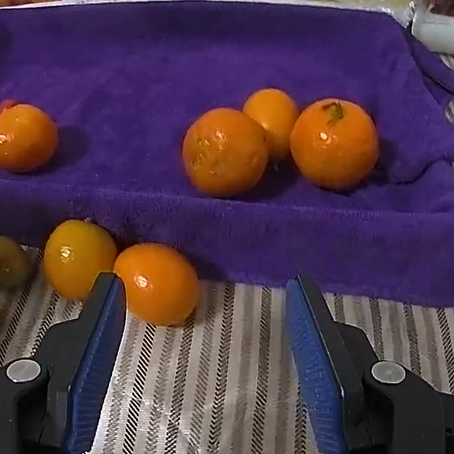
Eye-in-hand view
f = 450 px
Can you tell whether the orange located at x=333, y=137 is broader than 3 in?
(A) Yes
(B) No

B

The purple towel located at x=121, y=77 or the orange located at x=333, y=137: which one is farther away from the camera?
(A) the purple towel
(B) the orange

A

